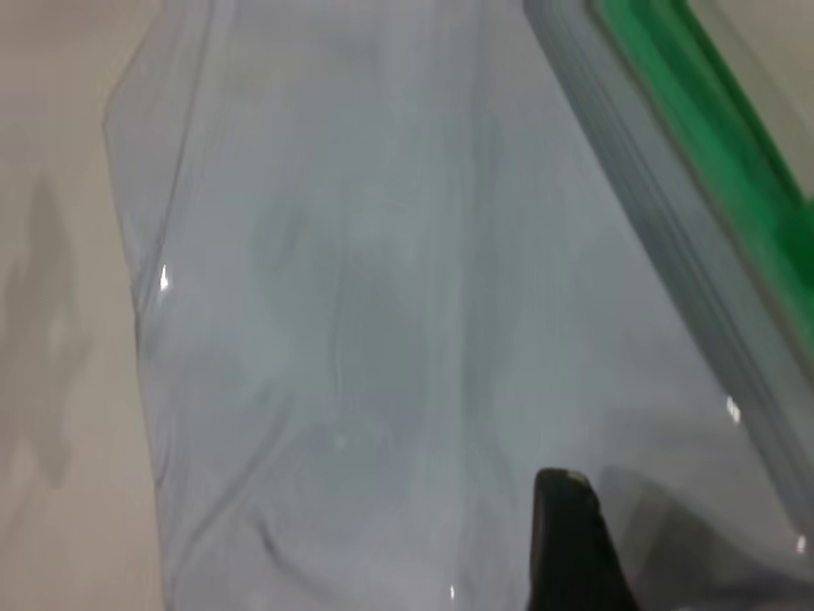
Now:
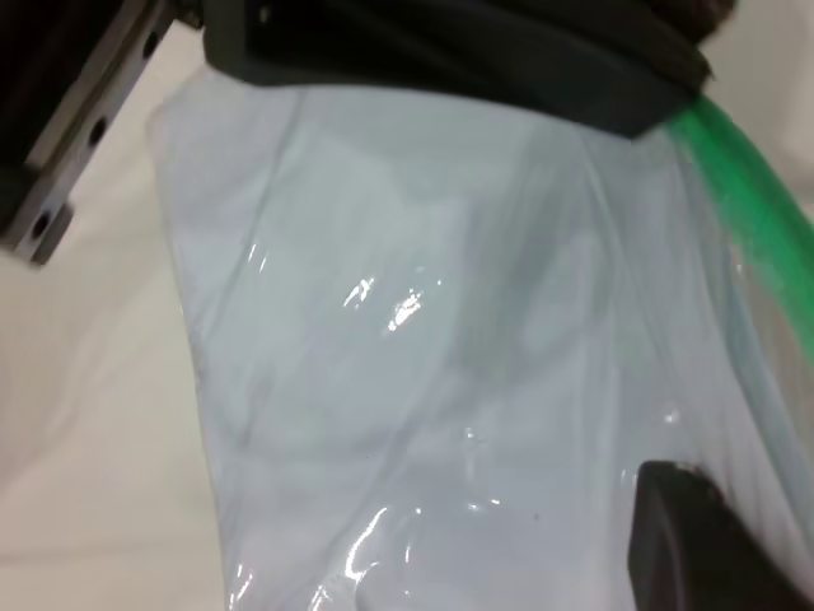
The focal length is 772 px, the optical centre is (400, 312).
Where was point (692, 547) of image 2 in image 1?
on the gripper
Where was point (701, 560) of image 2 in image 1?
on the gripper
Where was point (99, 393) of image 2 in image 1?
[51, 506]
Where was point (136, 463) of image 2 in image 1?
[82, 555]
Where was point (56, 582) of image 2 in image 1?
out of view
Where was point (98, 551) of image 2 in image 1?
out of view
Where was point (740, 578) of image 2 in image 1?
on the gripper
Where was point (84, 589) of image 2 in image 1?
out of view
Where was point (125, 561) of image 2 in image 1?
out of view
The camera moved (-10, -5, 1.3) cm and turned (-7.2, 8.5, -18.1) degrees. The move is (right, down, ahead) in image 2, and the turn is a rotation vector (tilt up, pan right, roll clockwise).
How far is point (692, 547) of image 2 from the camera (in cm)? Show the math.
Match in image 1: it moves with the camera, so can't triangulate
Depth ≈ 9.8 cm
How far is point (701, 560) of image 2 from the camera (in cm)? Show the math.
Match in image 1: it moves with the camera, so can't triangulate
Depth ≈ 9.5 cm
